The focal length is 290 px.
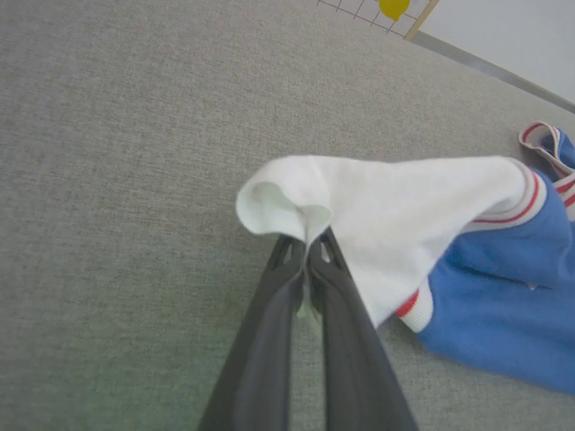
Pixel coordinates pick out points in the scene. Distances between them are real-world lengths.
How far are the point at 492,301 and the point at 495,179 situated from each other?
0.08 m

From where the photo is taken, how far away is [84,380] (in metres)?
0.10

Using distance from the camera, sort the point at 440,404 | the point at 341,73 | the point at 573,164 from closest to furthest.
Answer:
the point at 440,404
the point at 341,73
the point at 573,164

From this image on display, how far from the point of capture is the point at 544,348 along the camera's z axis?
0.500 ft

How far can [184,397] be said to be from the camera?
0.337ft

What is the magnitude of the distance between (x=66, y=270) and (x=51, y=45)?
0.11 metres

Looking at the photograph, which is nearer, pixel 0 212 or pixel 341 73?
pixel 0 212

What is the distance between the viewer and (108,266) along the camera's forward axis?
0.11m

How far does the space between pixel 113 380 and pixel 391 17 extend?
0.86 metres

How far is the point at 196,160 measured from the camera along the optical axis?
13.5 centimetres

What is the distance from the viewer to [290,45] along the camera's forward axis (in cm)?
19.2

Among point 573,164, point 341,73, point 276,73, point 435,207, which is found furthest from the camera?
point 573,164

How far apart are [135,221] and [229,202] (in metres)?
0.04

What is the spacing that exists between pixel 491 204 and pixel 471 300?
0.06 metres

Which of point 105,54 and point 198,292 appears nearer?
point 198,292

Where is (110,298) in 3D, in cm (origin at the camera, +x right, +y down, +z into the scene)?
(-6.3, 3.0, 10.6)

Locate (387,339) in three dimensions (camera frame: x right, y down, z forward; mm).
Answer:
(46, 57, 133)

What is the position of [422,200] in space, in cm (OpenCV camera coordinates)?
(4.9, -0.5, 10.4)

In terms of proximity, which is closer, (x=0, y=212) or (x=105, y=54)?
(x=0, y=212)

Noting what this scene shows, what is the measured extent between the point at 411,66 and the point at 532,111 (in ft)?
0.54

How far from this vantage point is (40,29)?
0.14m

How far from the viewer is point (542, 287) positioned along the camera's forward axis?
0.519 feet

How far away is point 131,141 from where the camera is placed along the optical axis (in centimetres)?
12.9
